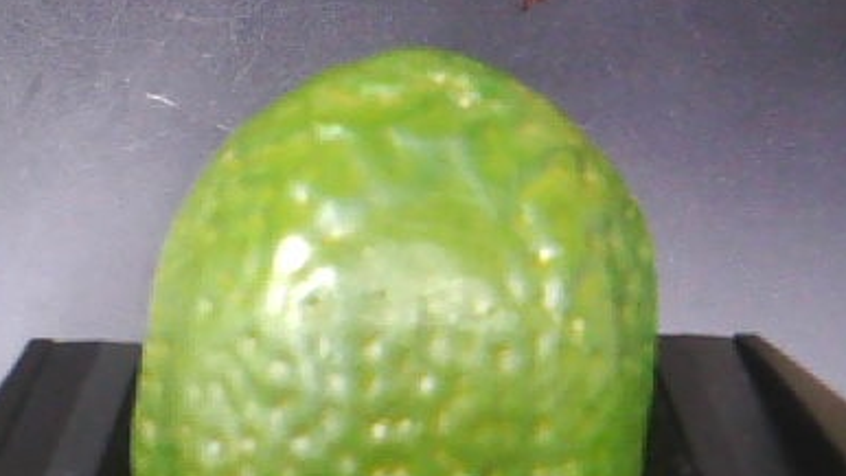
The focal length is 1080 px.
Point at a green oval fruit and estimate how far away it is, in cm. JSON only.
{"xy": [399, 354], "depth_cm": 8.9}
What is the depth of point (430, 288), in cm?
9.0
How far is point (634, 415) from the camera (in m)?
0.10
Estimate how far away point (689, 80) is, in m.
0.45
